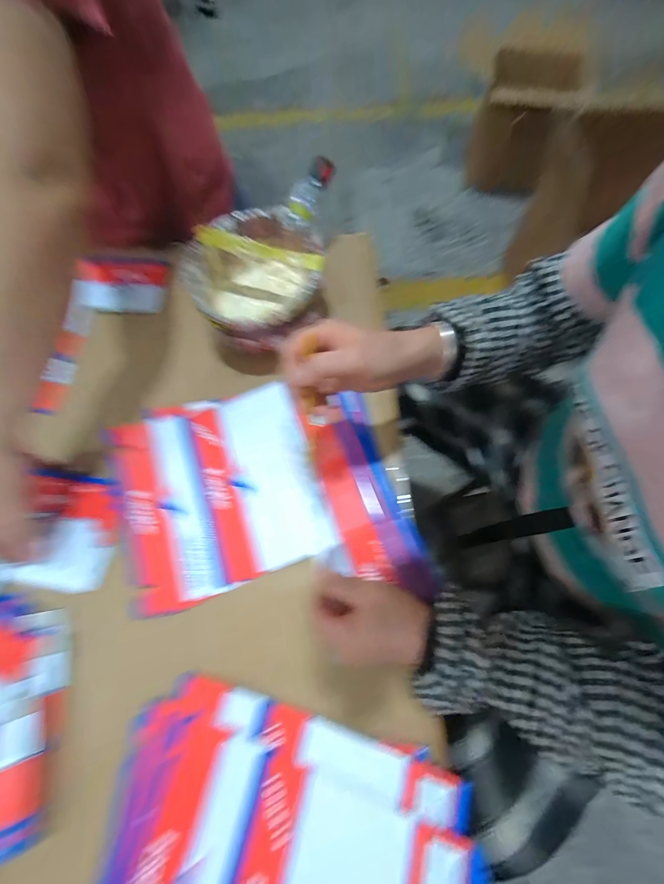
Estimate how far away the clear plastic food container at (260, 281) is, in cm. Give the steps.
Opposite edges: (181, 278), (321, 278)
Physical size ≈ 20.2 cm
Size in pixels = 321 - 181 = 140 px
Focal length ≈ 340 px
Distance = focal length × physical size / size in pixels = 340 × 20.2 / 140 = 49.1 cm
